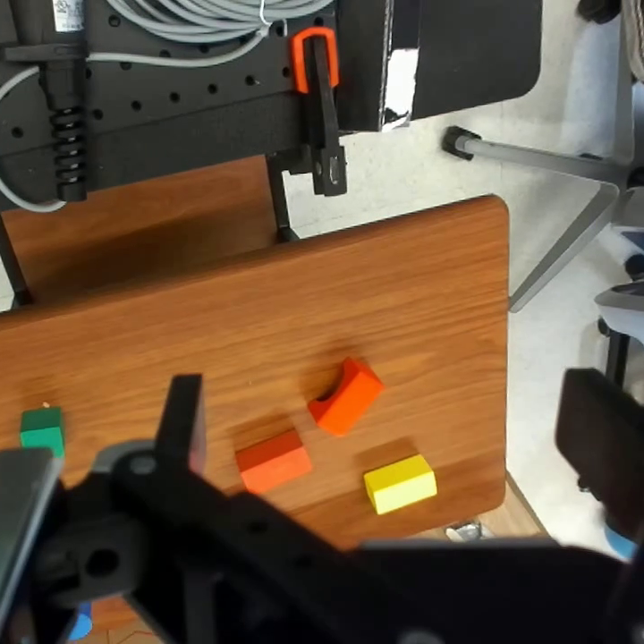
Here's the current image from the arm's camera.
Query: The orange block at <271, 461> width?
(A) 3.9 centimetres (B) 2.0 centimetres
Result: A
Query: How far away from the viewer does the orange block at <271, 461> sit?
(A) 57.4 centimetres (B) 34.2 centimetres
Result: A
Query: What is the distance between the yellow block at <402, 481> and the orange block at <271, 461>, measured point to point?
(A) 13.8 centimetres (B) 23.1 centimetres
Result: A
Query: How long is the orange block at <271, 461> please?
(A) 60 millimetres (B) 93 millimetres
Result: A
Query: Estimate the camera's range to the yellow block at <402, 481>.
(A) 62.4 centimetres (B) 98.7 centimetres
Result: A
